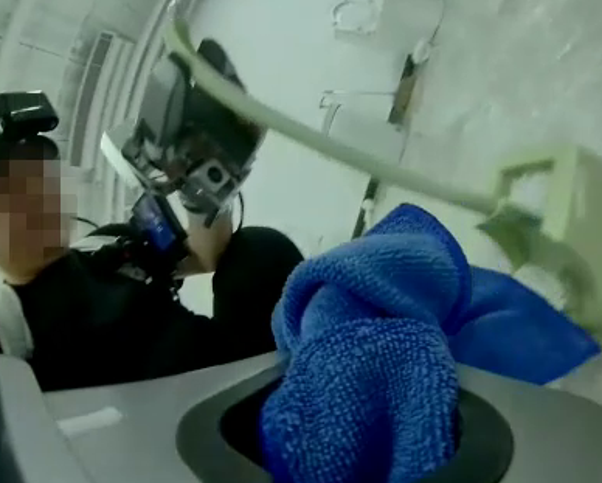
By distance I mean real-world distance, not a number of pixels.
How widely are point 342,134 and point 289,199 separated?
103.4 centimetres

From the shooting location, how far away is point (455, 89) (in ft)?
1.747

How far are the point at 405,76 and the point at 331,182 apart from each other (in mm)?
1200

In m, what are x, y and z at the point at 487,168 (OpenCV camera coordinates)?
(0.307, -0.123, 0.300)

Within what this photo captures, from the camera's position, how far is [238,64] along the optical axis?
1991 mm

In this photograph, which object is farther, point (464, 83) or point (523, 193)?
point (464, 83)

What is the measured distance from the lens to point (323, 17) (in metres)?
1.714

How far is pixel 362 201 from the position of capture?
2.004 m

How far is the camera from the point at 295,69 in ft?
6.230

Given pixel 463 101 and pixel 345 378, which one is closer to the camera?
pixel 345 378

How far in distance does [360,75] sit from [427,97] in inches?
48.03

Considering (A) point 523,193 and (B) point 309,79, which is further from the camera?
(B) point 309,79

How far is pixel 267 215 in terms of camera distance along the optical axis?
2223 millimetres

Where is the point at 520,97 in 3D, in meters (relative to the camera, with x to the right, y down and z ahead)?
(0.327, -0.226, 0.223)

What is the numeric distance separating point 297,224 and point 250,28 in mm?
2047

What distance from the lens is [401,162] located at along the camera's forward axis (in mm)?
1177

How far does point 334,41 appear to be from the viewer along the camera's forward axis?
69.23 inches

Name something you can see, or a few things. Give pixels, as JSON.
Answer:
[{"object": "cloth", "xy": [373, 373]}]
